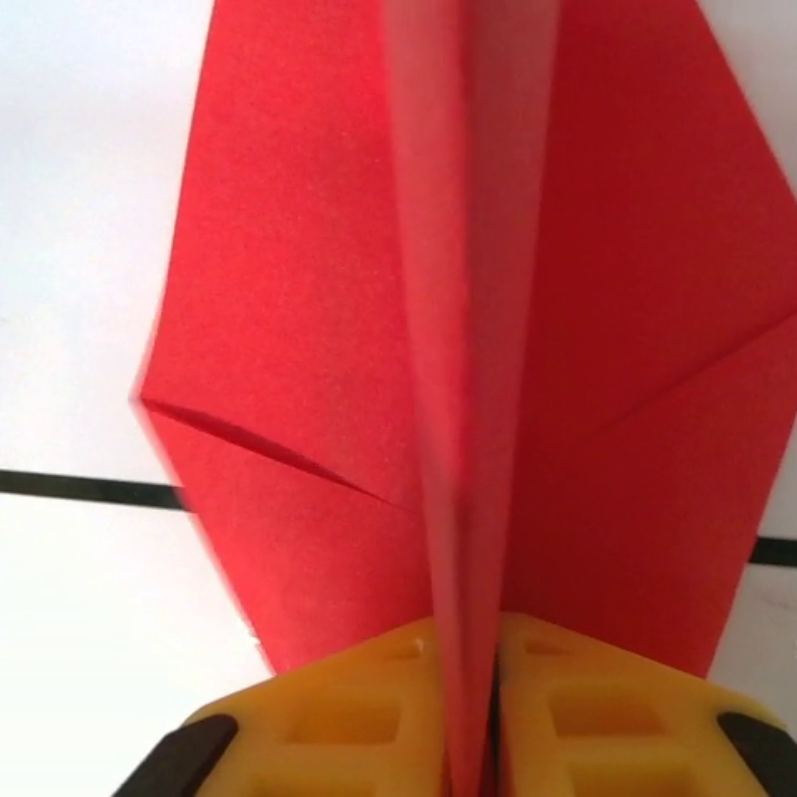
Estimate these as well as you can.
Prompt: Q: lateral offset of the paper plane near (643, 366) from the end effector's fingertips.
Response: right by 21 mm

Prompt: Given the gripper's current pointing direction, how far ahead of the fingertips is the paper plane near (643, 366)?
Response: approx. 8 mm

